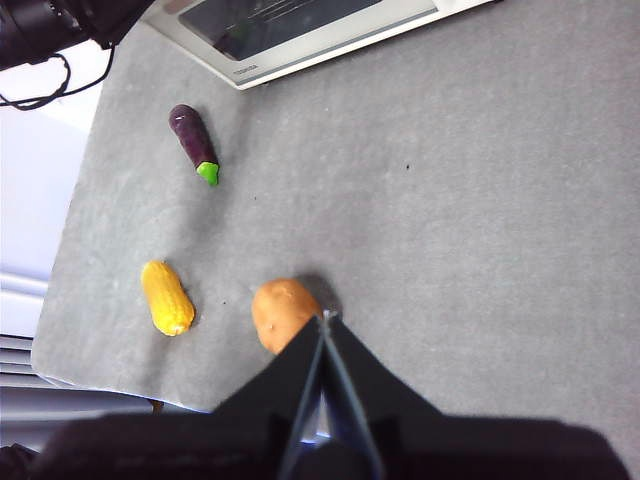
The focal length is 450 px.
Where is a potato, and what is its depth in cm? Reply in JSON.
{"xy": [277, 312], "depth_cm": 42.4}
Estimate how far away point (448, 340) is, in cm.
37.2
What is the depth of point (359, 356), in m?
0.10
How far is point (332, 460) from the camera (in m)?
0.09
